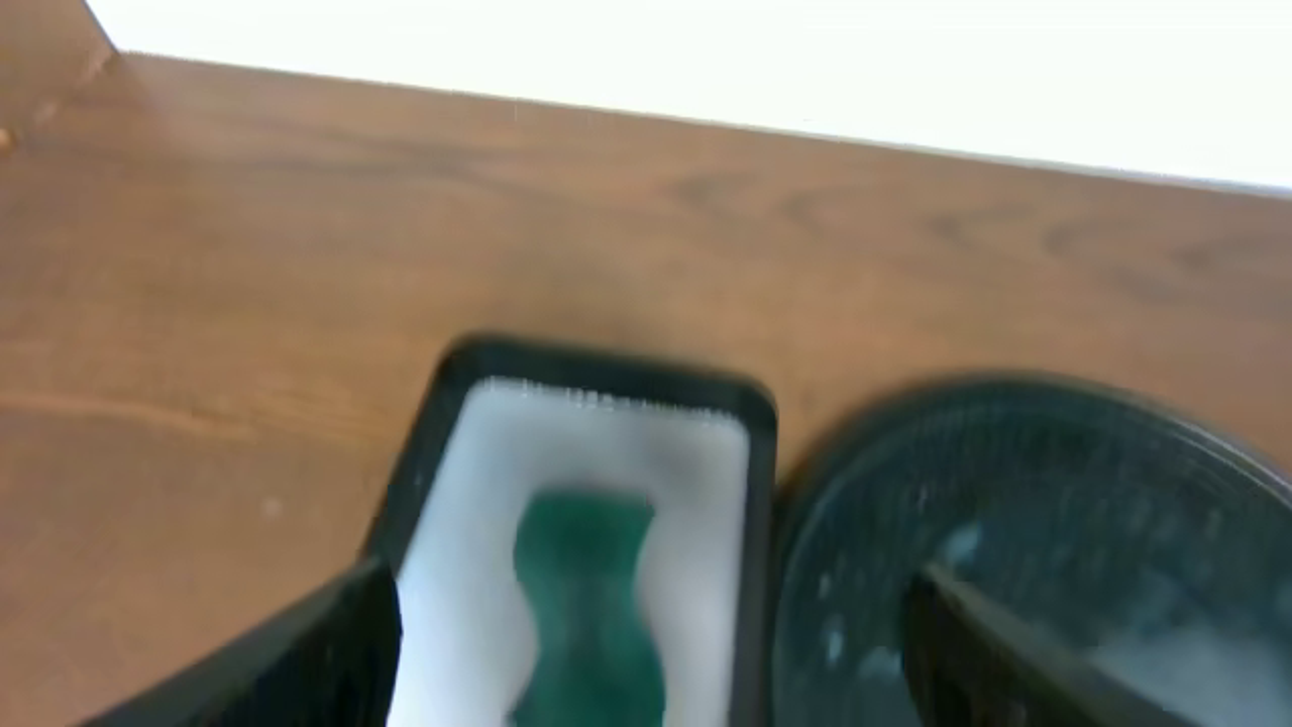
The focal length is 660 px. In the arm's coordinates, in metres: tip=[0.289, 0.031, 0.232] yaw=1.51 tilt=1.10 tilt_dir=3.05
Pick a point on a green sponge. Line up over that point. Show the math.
Green sponge: pixel (586, 604)
Going straight down, the gripper lands: below the image
Error right in the image: about -0.014 m
Error up in the image: about 0.060 m
Image right, in the arm's axes = (cos(yaw), sin(yaw)) = (cos(1.51), sin(1.51)) = (0.061, 0.998)
Image up, in the arm's axes = (-sin(yaw), cos(yaw)) = (-0.998, 0.061)
Move = error right * image right + error up * image up = -0.014 * (0.061, 0.998) + 0.060 * (-0.998, 0.061) = (-0.061, -0.010) m
Goal = tip + move = (0.289, 0.031) + (-0.061, -0.010) = (0.228, 0.021) m
Length of the move = sqrt((-0.061)^2 + (-0.010)^2) = 0.062 m
Lined up already (within 0.02 m)? 0.062 >= 0.02, so no
